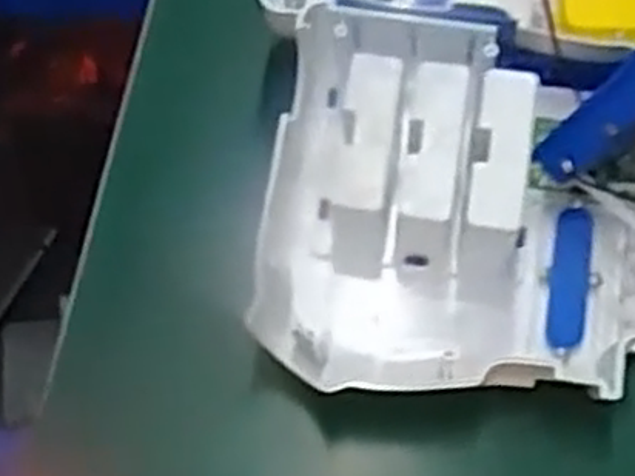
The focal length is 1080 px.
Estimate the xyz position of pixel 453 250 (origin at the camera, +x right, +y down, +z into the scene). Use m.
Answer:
(0.052, 0.005, 0.409)

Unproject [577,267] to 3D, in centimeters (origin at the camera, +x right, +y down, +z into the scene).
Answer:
(9.7, 1.1, 40.4)

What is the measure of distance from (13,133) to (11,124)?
0.042 ft

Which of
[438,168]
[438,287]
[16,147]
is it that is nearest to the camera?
[438,168]

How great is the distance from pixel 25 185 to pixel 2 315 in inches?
4.97

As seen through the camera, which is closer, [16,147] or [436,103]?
[436,103]

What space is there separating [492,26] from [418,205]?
79mm

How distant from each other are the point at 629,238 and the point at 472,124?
0.082 metres

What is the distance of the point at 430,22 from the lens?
1.322 ft

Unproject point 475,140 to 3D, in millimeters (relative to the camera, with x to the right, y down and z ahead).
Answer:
(55, -34, 373)

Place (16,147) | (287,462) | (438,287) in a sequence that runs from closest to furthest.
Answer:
(438,287) < (287,462) < (16,147)

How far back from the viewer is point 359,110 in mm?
380

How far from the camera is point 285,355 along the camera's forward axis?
0.389 m

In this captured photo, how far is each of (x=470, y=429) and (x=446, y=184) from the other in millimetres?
100

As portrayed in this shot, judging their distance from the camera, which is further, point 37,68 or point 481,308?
point 37,68

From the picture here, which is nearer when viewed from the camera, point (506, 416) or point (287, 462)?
point (506, 416)

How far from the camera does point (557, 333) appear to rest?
0.398m

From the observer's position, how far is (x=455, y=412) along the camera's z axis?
1.303 ft

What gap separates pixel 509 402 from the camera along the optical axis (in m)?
0.391

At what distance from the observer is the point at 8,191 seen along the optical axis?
3.010 ft

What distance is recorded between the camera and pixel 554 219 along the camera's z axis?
0.411 m

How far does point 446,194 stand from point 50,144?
24.60 inches

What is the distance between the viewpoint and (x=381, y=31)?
407mm
